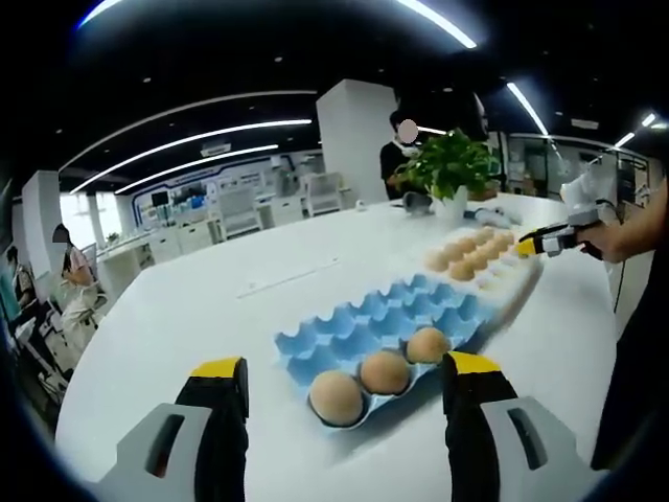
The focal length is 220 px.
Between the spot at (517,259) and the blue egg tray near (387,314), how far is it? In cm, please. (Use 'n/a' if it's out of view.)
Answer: I get 28 centimeters.
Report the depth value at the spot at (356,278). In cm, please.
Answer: Looks like 42 centimeters.
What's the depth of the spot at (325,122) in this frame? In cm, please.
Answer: Looks like 340 centimeters.
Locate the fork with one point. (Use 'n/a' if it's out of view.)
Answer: n/a
